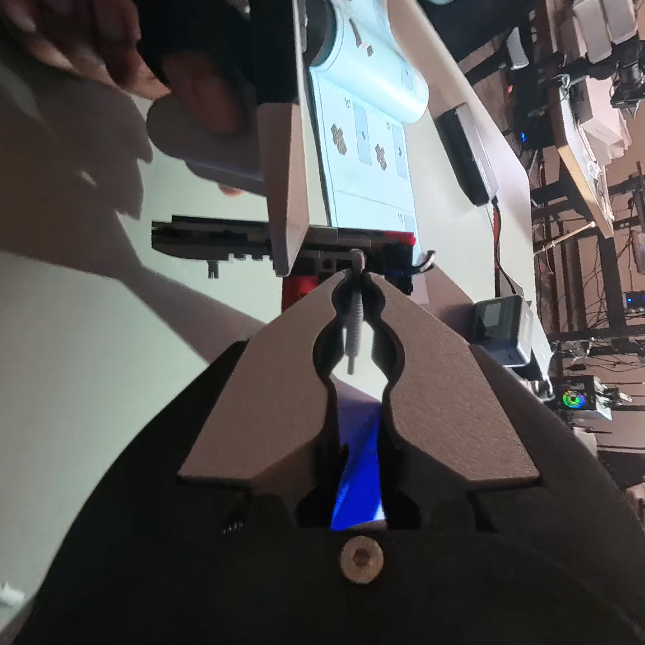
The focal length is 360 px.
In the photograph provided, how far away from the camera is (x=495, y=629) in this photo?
0.044 m

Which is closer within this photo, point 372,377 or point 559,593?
point 559,593

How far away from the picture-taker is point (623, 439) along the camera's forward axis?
285.8 centimetres

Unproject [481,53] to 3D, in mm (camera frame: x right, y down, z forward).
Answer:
(1527, -2545, 3198)

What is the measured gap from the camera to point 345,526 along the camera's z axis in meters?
0.213

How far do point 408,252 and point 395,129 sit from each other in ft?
0.838

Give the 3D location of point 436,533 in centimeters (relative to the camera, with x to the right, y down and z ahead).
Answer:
(1.7, 3.1, 5.3)

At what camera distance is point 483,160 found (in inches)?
18.46

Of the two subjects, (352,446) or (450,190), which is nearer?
(352,446)

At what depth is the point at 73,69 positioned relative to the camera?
171 millimetres

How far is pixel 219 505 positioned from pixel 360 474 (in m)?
0.203

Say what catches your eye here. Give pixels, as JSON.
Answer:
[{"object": "small grey pin", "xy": [353, 327]}]

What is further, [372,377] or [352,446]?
[372,377]

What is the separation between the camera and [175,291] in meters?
0.201

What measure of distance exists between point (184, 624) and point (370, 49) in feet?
1.181

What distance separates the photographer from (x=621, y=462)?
8.651 feet

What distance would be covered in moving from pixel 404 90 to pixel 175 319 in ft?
0.956

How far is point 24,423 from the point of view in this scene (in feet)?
0.515
